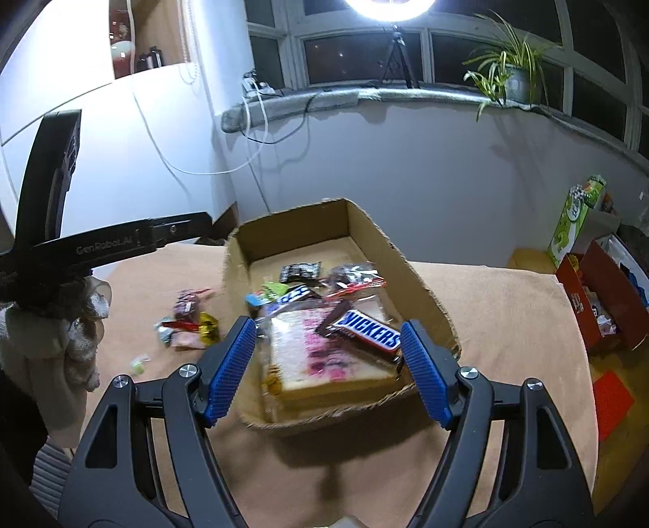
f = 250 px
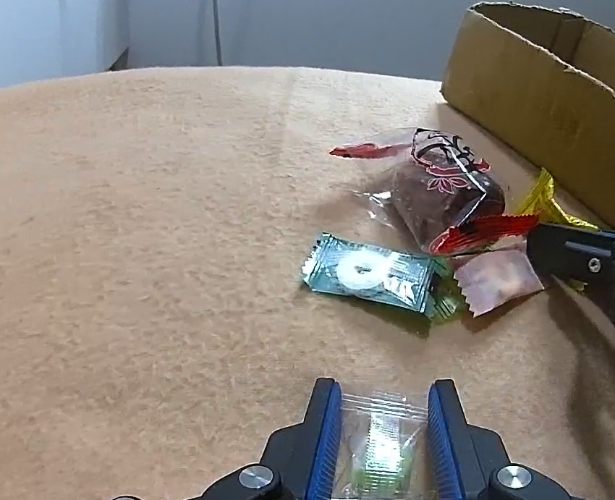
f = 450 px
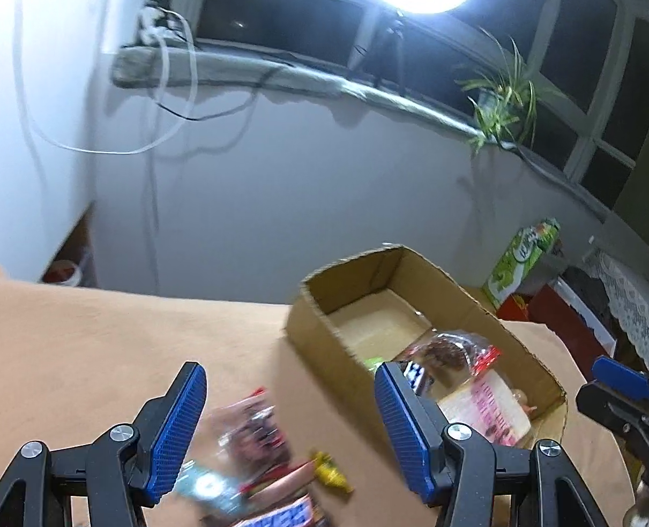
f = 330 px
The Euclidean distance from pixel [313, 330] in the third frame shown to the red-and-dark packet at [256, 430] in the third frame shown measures 9 centimetres.
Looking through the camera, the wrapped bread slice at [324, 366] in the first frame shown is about 18 centimetres away.
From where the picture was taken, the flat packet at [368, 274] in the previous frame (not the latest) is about 15 centimetres away.
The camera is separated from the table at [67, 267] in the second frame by 15 centimetres.
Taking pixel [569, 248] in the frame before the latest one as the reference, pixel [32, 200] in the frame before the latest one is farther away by 4 centimetres.
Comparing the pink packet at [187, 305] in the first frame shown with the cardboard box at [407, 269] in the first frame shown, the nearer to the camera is the cardboard box.
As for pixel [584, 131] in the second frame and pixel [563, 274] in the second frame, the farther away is pixel [584, 131] in the second frame.
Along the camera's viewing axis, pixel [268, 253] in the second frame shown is 16 centimetres out.
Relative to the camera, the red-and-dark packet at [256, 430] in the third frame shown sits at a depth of 18 centimetres.
